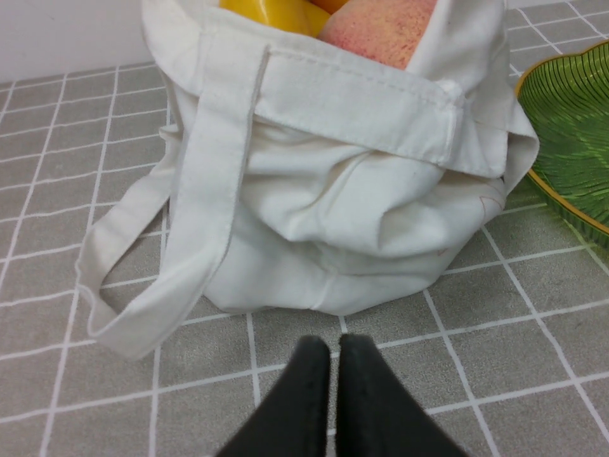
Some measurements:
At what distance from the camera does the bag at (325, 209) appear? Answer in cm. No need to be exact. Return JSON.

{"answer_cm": 23}

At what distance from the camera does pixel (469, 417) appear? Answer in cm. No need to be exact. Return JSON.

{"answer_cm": 27}

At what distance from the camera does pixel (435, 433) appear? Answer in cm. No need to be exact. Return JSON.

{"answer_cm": 8}

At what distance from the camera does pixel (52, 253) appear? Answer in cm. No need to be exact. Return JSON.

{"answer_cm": 38}

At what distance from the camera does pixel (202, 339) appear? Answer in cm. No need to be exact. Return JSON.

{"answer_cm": 31}

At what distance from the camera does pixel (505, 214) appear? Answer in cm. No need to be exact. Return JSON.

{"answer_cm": 36}

